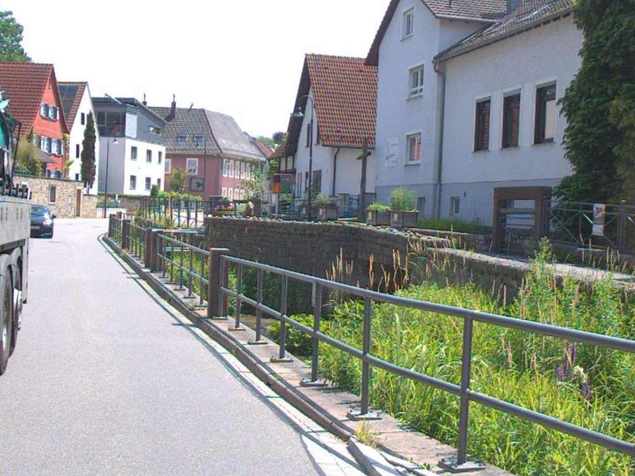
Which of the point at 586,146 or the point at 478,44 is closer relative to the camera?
the point at 586,146

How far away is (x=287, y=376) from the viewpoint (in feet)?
34.3

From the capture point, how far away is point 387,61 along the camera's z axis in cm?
4673

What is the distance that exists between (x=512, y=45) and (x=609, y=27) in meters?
8.42

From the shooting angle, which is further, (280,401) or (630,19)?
(630,19)

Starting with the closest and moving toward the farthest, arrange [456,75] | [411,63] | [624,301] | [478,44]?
[624,301]
[478,44]
[456,75]
[411,63]

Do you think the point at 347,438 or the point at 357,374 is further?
the point at 357,374

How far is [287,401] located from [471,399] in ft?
9.98

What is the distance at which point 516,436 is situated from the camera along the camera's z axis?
7.09m

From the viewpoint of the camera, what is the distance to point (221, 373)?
11038 millimetres

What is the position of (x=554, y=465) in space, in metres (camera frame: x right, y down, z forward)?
(1.59, 1.46, 6.82)

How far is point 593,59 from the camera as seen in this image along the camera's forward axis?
25840 millimetres

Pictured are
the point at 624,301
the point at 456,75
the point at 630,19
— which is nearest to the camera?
the point at 624,301

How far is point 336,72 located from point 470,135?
71.6ft

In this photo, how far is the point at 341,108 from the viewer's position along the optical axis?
56.0 m

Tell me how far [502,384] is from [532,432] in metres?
0.59

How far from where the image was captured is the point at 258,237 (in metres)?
26.2

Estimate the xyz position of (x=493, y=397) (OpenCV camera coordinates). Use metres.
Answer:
(1.18, 1.02, 6.79)

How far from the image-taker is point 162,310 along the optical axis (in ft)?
63.1

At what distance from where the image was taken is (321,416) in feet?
28.3

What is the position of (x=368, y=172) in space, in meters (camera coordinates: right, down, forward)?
(2.75, -3.40, 54.96)

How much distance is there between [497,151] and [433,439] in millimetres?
28260

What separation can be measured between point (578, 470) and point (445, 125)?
112 ft
